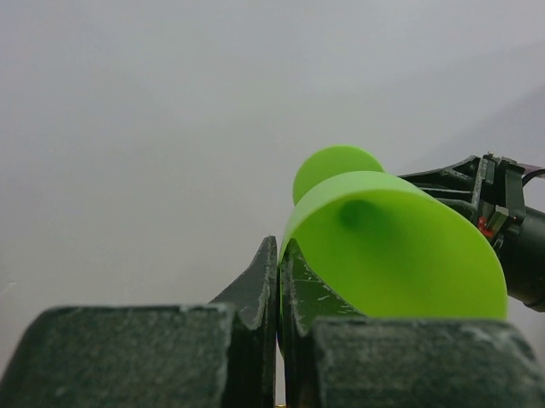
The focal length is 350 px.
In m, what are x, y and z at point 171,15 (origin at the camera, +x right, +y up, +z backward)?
(-0.141, 0.264, -0.484)

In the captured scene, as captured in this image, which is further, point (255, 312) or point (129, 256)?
point (129, 256)

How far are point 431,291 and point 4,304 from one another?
0.58 metres

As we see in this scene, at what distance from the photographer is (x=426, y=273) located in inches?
5.93

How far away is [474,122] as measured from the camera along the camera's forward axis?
22.64 inches

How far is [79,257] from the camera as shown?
0.51 m

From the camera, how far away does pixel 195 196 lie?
0.53 metres

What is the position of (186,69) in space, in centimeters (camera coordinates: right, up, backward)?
(-12.3, 19.3, -49.8)

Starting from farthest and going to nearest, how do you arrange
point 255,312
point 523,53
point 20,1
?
point 523,53 → point 20,1 → point 255,312

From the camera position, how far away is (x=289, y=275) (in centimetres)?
10.0

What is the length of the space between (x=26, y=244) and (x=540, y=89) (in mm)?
858

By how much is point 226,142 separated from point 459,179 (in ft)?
1.18

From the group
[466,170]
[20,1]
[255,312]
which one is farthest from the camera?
[20,1]

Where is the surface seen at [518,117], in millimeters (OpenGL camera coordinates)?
(425, 150, -586)

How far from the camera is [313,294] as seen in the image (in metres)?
0.09

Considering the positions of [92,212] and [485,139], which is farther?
[485,139]

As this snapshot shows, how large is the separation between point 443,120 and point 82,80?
55.3cm

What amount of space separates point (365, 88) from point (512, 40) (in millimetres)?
274

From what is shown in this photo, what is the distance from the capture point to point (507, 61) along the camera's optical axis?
570 mm

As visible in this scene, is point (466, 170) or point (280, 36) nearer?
point (466, 170)

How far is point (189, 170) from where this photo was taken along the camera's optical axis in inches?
20.49

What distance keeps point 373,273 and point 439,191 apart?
0.08 m

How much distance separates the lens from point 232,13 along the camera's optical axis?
49.6 centimetres
